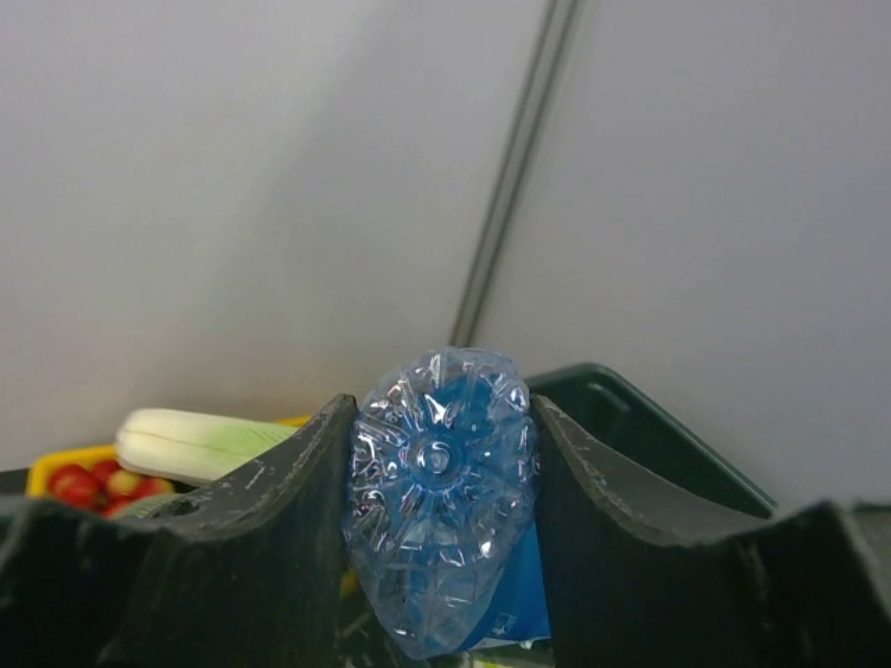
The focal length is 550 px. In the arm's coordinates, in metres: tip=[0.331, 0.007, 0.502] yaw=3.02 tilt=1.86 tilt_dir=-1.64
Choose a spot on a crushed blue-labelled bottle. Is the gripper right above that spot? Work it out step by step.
Crushed blue-labelled bottle: pixel (443, 458)
Going straight down, the gripper lands at: (444, 411)
Error right in the image: about 0.000 m
Error up in the image: about -0.021 m
Image right, in the arm's axes = (cos(yaw), sin(yaw)) = (cos(3.02), sin(3.02)) = (-0.993, 0.121)
Image up, in the arm's axes = (-sin(yaw), cos(yaw)) = (-0.121, -0.993)
Move = error right * image right + error up * image up = 0.000 * (-0.993, 0.121) + (-0.021) * (-0.121, -0.993) = (0.003, 0.021) m
New position = tip + move = (0.331, 0.007) + (0.003, 0.021) = (0.334, 0.028) m
Distance to move = sqrt(0.003^2 + 0.021^2) = 0.021 m
Lined up (within 0.02 m)? 0.021 >= 0.02, so no
